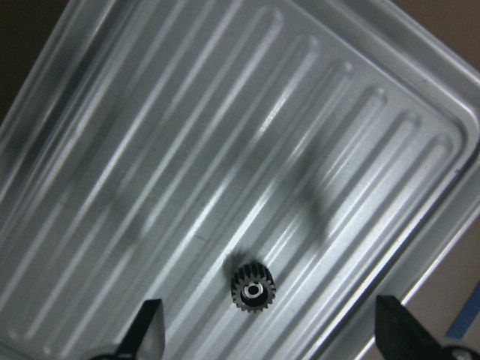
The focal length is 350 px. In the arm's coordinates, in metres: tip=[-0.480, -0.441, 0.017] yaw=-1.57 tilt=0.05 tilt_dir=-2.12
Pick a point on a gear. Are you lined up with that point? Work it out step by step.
Gear: pixel (253, 289)
Where the gripper would land: (265, 297)
Gap right in the image ≈ -0.005 m
Gap up in the image ≈ 0.003 m
Image right, in the arm's axes = (cos(yaw), sin(yaw)) = (cos(-1.57), sin(-1.57)) = (0.001, -1.000)
Image up, in the arm's axes = (-sin(yaw), cos(yaw)) = (1.000, 0.001)
Move = gap right × image right + gap up × image up = -0.005 × (0.001, -1.000) + 0.003 × (1.000, 0.001) = (0.003, 0.005) m
Target = tip + move = (-0.480, -0.441) + (0.003, 0.005) = (-0.477, -0.436) m
Distance to move = √(0.003² + 0.005²) = 0.006 m
Lined up (within 0.02 m)? 0.006 < 0.02, so yes
